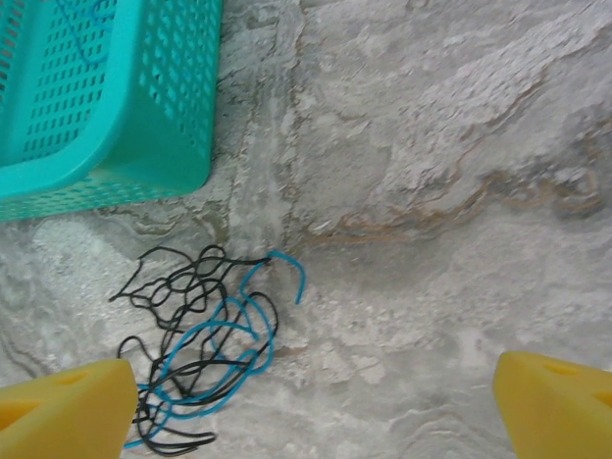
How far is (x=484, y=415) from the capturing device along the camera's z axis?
15.9 cm

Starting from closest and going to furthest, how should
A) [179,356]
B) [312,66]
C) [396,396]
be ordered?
[396,396] → [179,356] → [312,66]

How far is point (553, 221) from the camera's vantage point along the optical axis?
0.555ft

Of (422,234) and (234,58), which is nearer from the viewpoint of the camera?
(422,234)

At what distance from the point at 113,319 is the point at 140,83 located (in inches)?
5.95

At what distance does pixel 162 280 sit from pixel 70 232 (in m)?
0.09

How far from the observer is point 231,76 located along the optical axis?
0.844 feet

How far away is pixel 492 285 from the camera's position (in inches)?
6.73

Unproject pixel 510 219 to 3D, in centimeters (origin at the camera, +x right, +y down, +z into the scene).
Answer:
(9.5, -0.5, 17.6)

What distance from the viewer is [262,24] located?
0.26m

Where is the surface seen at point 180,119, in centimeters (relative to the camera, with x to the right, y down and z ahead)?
(-6.4, -5.6, 19.6)

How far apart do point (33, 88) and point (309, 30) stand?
0.25m

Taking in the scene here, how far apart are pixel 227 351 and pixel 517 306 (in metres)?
0.14

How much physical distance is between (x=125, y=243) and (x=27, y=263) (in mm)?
89

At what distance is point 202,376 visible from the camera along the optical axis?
208 millimetres

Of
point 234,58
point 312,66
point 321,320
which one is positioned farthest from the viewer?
point 234,58

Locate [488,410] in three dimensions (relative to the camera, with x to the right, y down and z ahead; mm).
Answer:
(77, 76, 159)

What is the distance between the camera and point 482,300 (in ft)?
0.56

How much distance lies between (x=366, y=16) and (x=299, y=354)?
0.20 metres

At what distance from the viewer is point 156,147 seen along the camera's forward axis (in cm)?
17.7

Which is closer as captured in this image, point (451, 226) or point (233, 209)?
point (451, 226)

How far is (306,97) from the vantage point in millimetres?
232

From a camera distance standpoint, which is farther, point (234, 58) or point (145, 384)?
point (234, 58)
